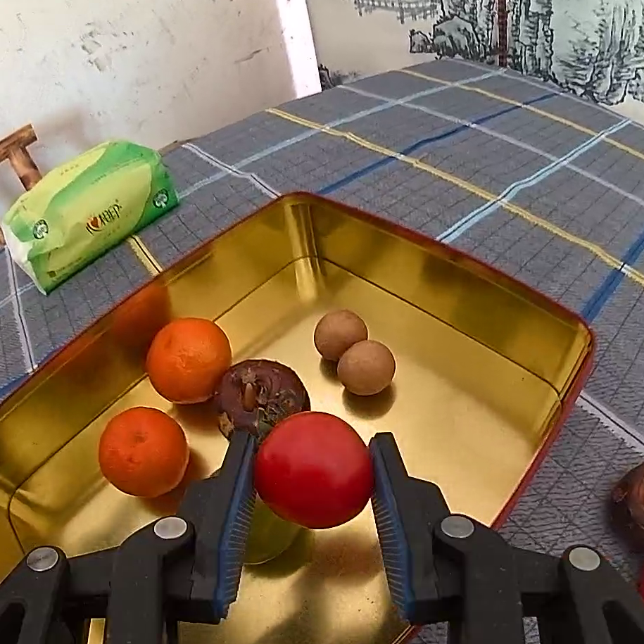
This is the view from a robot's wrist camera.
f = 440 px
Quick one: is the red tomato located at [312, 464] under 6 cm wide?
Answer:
yes
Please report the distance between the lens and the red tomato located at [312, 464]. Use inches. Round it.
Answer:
4 in
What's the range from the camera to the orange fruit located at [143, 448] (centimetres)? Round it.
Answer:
16 cm
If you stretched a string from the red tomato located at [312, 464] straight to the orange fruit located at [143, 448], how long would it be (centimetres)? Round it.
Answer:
9 cm
